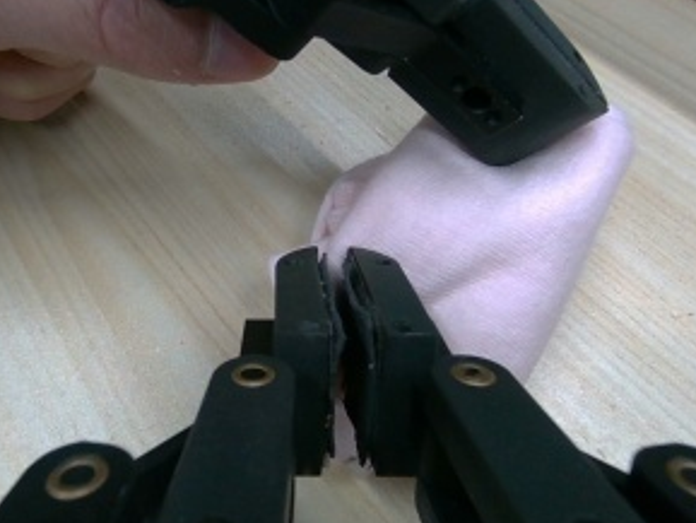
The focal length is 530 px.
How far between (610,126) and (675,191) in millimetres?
52

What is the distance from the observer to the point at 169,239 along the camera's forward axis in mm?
126

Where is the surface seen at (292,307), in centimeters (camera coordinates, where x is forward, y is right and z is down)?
(8.0, -0.9, 0.7)

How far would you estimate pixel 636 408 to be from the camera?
12.6 centimetres

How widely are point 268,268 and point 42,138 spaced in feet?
0.235

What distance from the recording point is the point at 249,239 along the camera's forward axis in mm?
129

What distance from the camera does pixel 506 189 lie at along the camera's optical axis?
0.338 ft

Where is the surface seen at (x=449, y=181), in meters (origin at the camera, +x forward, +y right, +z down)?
(0.104, 0.019, -0.015)

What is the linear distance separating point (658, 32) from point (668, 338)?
3.70 inches

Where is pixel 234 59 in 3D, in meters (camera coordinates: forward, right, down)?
(0.101, -0.022, -0.040)

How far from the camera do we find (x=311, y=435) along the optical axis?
0.074 metres

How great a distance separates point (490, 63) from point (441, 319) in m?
0.053

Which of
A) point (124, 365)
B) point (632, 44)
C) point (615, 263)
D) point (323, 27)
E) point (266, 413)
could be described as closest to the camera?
point (266, 413)

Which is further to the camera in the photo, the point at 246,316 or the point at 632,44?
the point at 632,44

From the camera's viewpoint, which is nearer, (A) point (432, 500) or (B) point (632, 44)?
(A) point (432, 500)

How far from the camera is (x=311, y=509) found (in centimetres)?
11.0

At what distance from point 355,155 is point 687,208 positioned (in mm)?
87

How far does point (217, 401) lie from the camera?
6.1cm

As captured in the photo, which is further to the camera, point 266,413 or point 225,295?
point 225,295

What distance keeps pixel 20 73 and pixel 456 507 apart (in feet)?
0.436

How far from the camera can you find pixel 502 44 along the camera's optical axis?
4.20 inches

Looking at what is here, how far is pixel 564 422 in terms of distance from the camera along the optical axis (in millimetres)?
122

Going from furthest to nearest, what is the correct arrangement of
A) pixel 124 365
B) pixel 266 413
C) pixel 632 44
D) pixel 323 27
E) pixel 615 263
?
1. pixel 632 44
2. pixel 615 263
3. pixel 124 365
4. pixel 323 27
5. pixel 266 413
